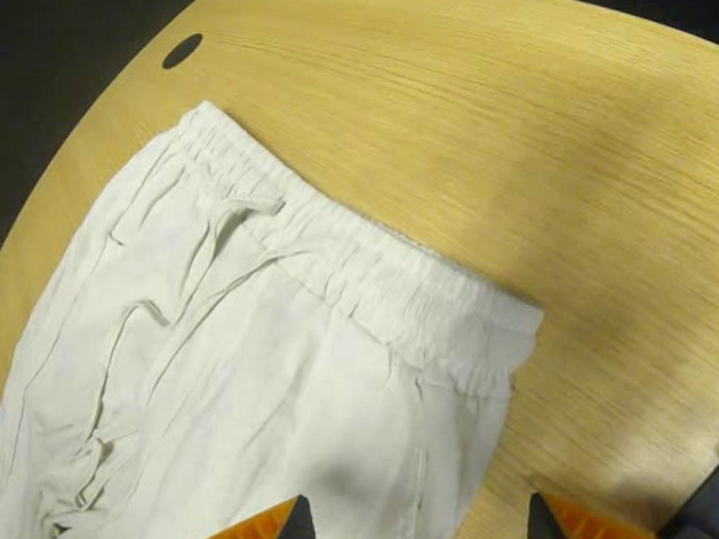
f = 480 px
[request] From the camera's viewpoint, is point 92,526 closer in than point 654,268?
[reply] No.
[request] Which lies at the greater depth: point 222,410 or point 185,257?
[reply] Point 185,257.
[request] the depth at point 548,198, in centimetres?
[reply] 18.5 centimetres.
